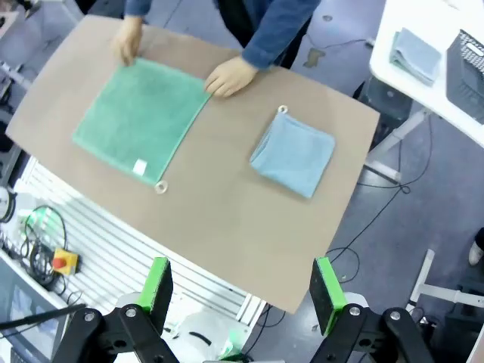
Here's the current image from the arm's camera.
* **the blue-grey towel near (294,153)_width:** 17.1 centimeters
